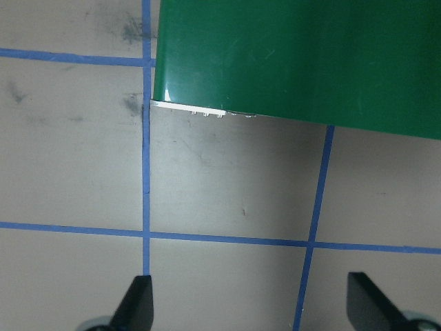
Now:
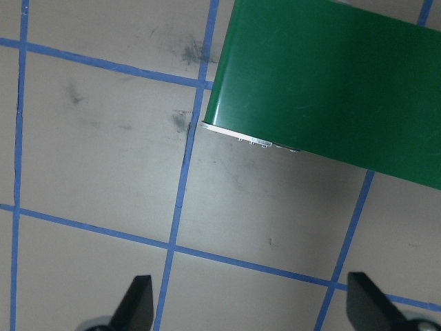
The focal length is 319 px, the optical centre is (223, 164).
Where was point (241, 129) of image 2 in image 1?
[192, 101]
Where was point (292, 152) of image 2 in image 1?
[248, 117]
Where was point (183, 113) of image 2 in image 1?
[134, 95]
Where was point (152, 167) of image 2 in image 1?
[112, 156]
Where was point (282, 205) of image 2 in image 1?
[249, 174]
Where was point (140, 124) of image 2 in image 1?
[92, 113]
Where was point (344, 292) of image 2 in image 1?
[323, 249]
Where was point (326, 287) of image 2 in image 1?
[305, 248]
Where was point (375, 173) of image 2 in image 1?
[336, 127]
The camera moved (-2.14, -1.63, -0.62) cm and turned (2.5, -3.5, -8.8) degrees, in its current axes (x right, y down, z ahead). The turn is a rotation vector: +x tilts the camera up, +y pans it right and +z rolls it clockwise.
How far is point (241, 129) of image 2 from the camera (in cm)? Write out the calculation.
Same point in image 1: (192, 101)
Lens distortion: small
With the camera's turn undone = (192, 101) rotated by (-2.5, 3.5, 8.8) degrees = (220, 113)
Shift in x = 220 - 241 = -21 px
Pixels from centre = 220 - 223 = -3 px
Depth = (focal length · move right - pixels from centre · move ahead) / shift = (319 · (-2.14) - (-3) · (-0.62)) / (-21) = (-682.66 - 1.86) / (-21) = -684.52 / (-21) = 32.6 cm
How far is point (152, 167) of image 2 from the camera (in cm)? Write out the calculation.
Same point in image 1: (112, 156)
Lens distortion: small
With the camera's turn undone = (112, 156) rotated by (-2.5, 3.5, 8.8) degrees = (135, 155)
Shift in x = 135 - 152 = -17 px
Pixels from centre = 135 - 223 = -88 px
Depth = (focal length · move right - pixels from centre · move ahead) / shift = (319 · (-2.14) - (-88) · (-0.62)) / (-17) = (-682.66 - 54.56) / (-17) = -737.22 / (-17) = 43.4 cm
